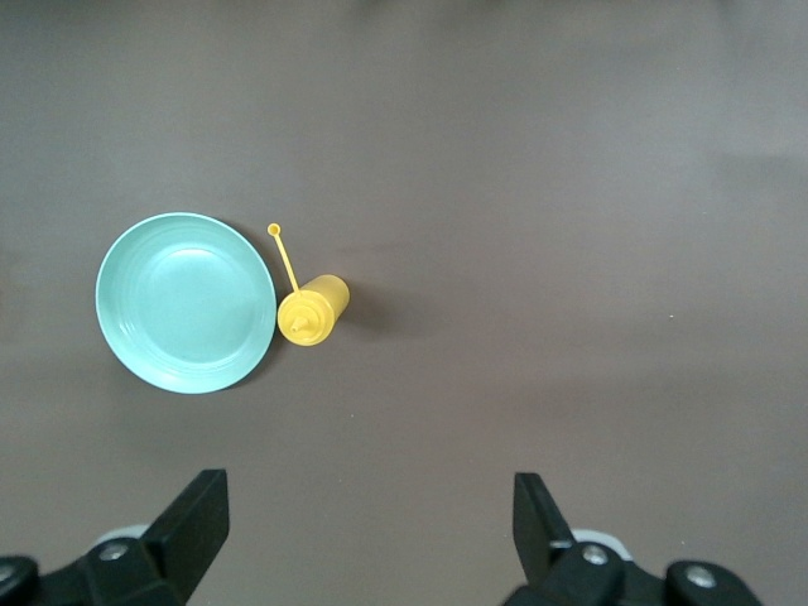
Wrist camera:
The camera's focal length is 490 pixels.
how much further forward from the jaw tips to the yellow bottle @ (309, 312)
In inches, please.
9.5 inches
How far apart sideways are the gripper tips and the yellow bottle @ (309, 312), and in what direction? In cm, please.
left 6.6 centimeters
